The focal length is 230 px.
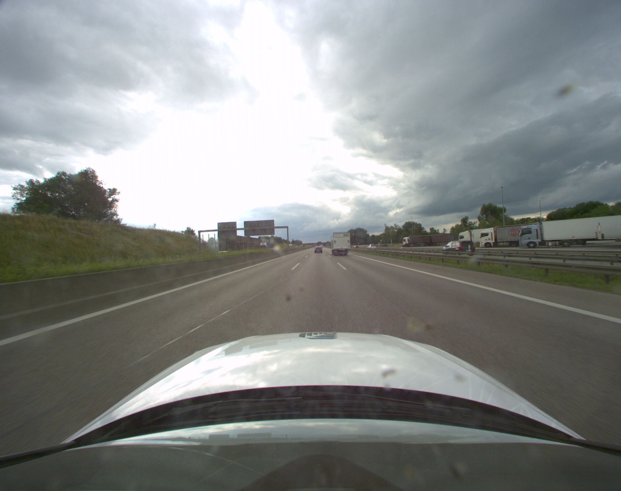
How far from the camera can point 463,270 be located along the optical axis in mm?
12530

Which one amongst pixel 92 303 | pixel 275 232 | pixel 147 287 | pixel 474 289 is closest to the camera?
pixel 92 303

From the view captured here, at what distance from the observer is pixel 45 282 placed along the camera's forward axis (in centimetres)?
527

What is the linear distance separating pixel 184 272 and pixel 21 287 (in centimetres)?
582

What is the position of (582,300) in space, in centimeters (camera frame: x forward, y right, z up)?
(586, 674, -140)

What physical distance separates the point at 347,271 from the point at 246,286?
260 inches

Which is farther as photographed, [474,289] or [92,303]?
[474,289]

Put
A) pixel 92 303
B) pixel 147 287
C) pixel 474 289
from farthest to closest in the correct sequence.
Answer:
1. pixel 147 287
2. pixel 474 289
3. pixel 92 303

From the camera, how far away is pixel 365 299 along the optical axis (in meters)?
6.35

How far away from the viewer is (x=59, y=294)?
551 centimetres

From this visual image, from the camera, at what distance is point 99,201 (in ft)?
240

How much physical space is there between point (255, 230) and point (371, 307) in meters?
64.1

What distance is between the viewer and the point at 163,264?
9817 millimetres

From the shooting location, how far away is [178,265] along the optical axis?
10363mm

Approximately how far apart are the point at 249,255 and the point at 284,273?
905 cm

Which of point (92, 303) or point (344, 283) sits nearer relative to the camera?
point (92, 303)

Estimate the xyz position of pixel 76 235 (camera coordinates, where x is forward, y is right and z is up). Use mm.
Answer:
(38547, -39507, 1388)

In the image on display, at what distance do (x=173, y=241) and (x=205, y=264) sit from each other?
198 feet

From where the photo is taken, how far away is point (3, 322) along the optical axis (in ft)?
14.6

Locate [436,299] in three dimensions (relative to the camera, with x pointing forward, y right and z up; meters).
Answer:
(6.21, 3.26, -1.47)

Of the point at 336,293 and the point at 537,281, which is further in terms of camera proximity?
the point at 537,281

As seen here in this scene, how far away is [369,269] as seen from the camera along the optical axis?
14.6 metres

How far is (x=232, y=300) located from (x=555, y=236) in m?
47.5
